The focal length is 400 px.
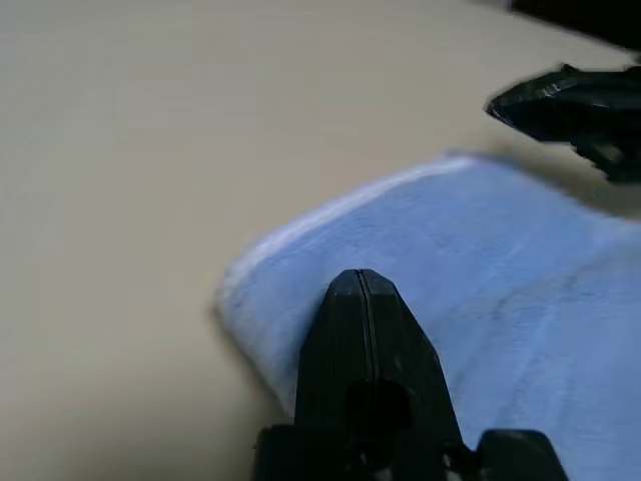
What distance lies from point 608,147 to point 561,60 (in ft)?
0.92

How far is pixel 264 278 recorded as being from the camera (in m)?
0.13

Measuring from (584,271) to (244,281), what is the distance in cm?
14.7

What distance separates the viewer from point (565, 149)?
27.5 centimetres

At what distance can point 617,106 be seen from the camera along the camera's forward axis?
17.8 cm

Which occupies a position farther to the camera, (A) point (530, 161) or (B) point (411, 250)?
(A) point (530, 161)

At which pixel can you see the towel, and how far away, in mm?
[521, 261], 167 mm

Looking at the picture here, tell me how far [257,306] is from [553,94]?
165mm

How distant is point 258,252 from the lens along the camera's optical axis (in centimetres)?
13.5

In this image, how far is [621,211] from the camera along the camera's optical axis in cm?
23.4

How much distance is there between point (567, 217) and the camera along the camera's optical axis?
194 mm

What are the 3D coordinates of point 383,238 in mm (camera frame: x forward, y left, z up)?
(156, -25, 2)

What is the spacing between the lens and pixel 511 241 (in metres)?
0.17

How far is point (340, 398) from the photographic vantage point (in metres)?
0.07

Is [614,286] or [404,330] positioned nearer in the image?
[404,330]

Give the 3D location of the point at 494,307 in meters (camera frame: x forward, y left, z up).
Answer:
(0.147, -0.065, -0.024)

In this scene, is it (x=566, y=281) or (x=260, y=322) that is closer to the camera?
(x=260, y=322)
